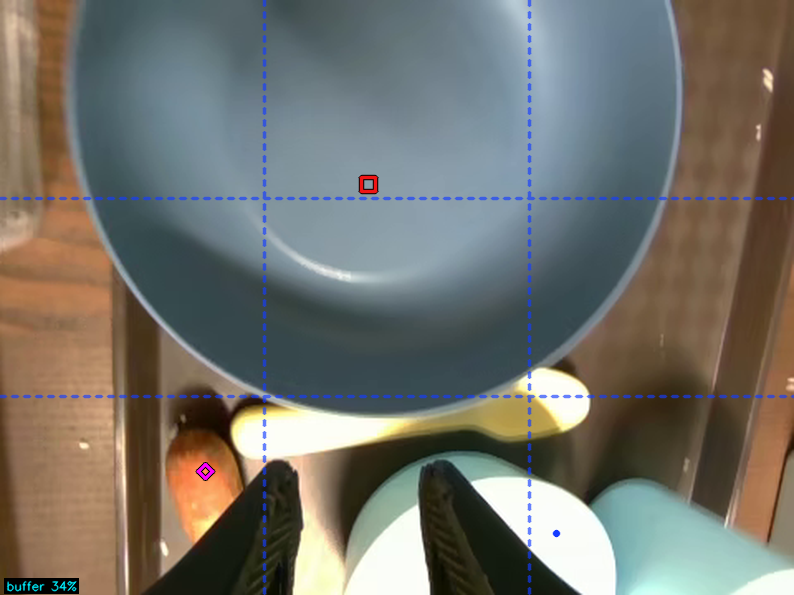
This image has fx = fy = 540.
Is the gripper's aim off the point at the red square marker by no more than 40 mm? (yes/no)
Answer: yes
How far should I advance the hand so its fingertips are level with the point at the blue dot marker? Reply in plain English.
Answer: 85 mm or so.
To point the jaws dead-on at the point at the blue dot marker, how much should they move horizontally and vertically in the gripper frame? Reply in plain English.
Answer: That's 84 mm to the right and 112 mm down.
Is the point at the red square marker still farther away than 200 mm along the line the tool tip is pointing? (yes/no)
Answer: no
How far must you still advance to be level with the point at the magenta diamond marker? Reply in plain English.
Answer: Roughly 84 mm ahead of the tips.
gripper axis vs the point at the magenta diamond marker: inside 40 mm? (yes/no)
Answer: no
